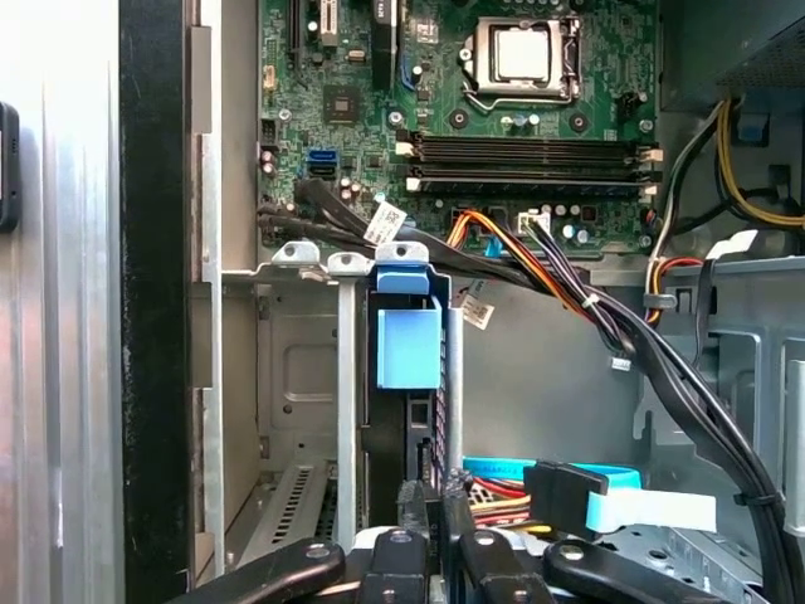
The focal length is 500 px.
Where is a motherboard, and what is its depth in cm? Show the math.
Location: (510, 110)
Edges: (260, 128), (653, 128)
Size in the image = 653 - 260 = 393 px
Physical size ≈ 24.0 cm
Distance = focal length × physical size / size in the image = 500 × 24.0 / 393 = 30.5 cm
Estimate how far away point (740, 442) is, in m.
0.207
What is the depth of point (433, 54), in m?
0.300
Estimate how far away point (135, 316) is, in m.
0.140
